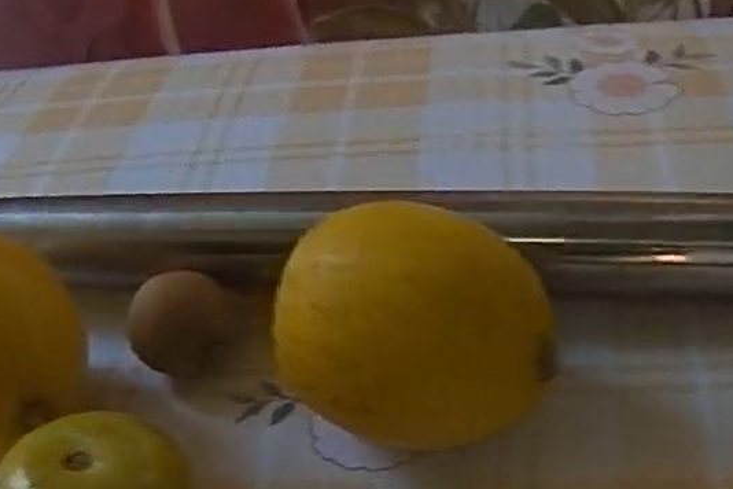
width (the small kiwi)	2.8 cm.
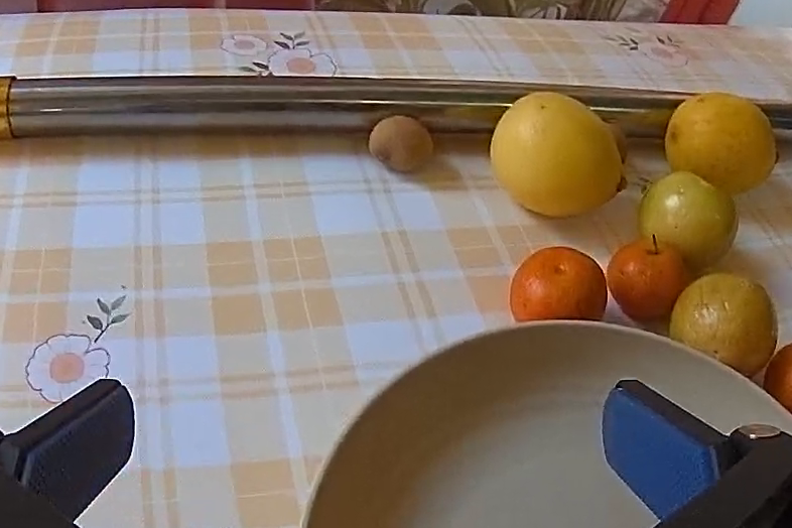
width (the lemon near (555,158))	6.0 cm.
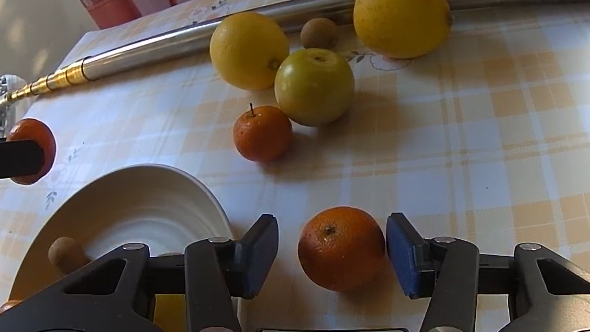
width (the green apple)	4.6 cm.
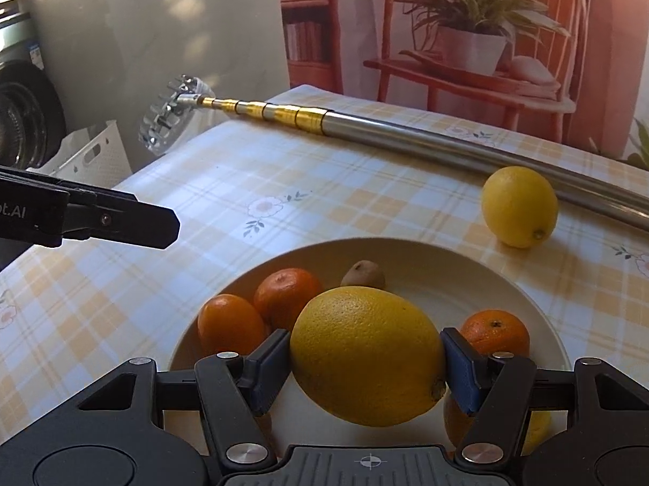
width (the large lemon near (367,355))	4.9 cm.
